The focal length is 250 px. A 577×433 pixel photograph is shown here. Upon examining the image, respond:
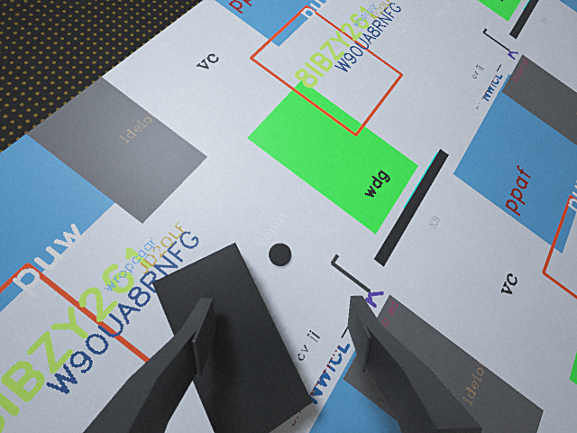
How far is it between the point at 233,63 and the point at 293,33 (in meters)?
0.075

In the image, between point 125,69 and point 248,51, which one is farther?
point 248,51

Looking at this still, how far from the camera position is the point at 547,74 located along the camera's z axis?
0.299m

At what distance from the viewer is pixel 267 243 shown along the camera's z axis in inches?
7.86

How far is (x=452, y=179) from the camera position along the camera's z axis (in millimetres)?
241

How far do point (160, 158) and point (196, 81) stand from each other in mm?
82

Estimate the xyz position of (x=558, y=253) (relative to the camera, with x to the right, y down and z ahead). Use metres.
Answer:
(0.261, 0.035, 0.238)

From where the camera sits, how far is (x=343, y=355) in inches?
7.38

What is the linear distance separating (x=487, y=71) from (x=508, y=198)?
15.5 centimetres

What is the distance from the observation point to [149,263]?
18.3 centimetres

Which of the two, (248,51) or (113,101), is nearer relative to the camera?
(113,101)

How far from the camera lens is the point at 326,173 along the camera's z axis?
8.77 inches

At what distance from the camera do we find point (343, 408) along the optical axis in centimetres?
17.9

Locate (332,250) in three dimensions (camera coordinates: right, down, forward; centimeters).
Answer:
(3.7, 2.8, 20.6)

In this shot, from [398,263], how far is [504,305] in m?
0.103

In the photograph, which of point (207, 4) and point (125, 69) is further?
point (207, 4)

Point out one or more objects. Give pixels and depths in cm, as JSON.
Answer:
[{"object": "coin", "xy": [279, 254], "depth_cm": 19.7}, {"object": "box", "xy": [242, 347], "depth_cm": 14.1}]

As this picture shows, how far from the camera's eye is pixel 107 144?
20.0 cm
